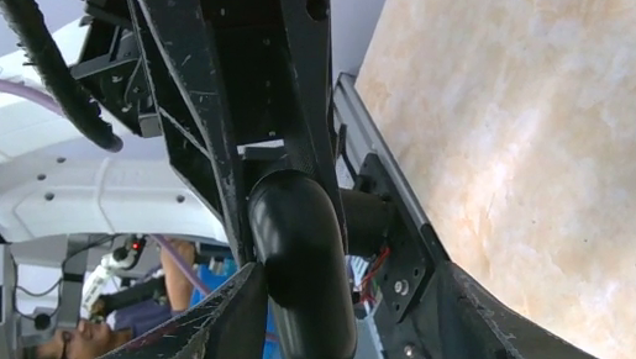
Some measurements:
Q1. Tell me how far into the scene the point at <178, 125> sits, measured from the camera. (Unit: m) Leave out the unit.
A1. 0.201

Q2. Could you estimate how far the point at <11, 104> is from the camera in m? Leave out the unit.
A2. 0.344

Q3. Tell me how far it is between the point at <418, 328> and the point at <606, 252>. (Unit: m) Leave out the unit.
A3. 0.194

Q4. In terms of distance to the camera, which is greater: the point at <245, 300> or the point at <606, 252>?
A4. point at <606, 252>

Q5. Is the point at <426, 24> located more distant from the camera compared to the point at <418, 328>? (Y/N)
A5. Y

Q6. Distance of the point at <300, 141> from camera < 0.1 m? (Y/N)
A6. N

